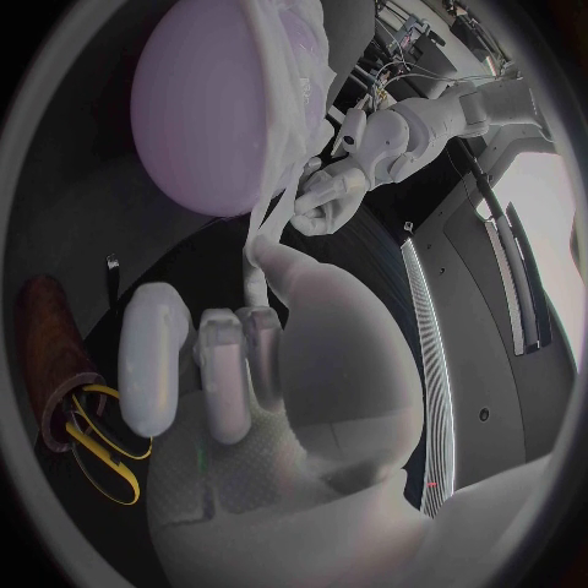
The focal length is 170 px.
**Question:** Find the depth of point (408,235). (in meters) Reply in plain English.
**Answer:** It's about 2.24 m away.

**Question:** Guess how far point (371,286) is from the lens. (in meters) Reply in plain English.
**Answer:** 1.19 m from the camera.

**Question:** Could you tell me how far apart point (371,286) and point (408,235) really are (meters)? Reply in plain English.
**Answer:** About 1.83 m apart.

